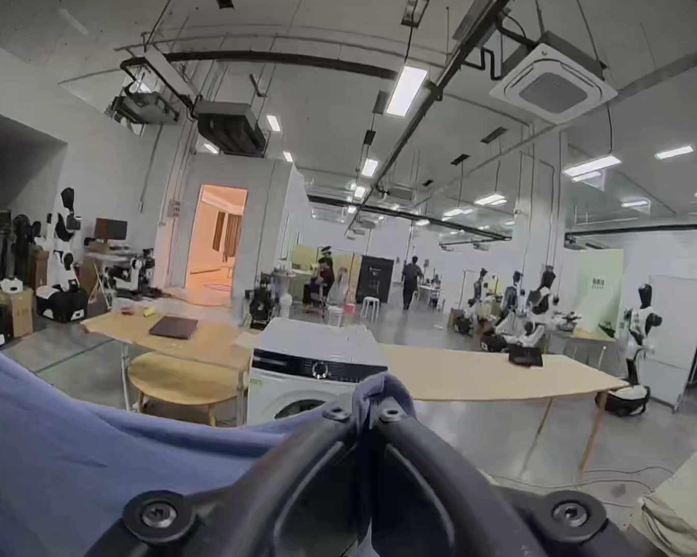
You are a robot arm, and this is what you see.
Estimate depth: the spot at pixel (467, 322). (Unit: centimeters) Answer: ~589.3 centimeters
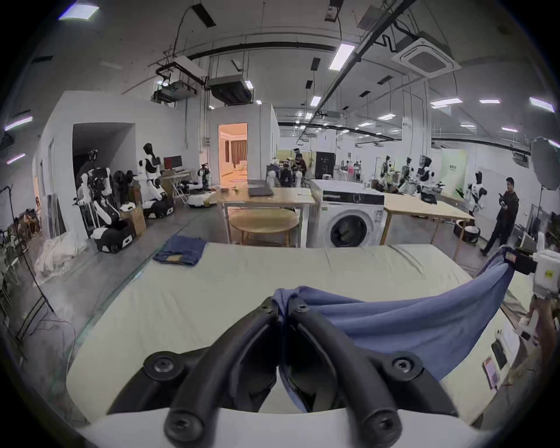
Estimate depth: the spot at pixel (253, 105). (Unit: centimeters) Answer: ~493.2 centimeters
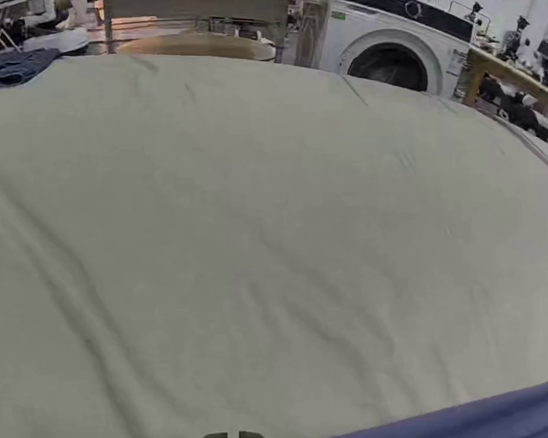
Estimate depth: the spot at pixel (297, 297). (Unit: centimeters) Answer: ~23.5 centimeters
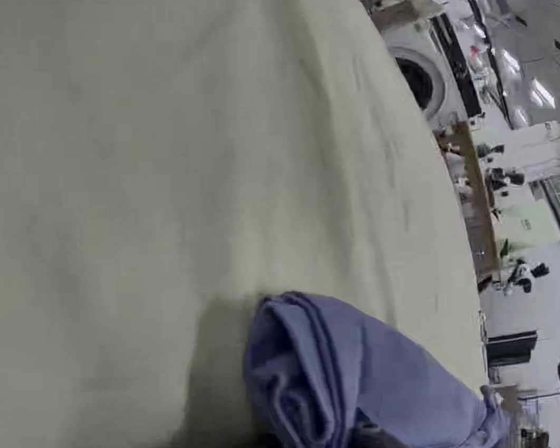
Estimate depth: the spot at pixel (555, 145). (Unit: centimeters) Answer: ~465.5 centimeters
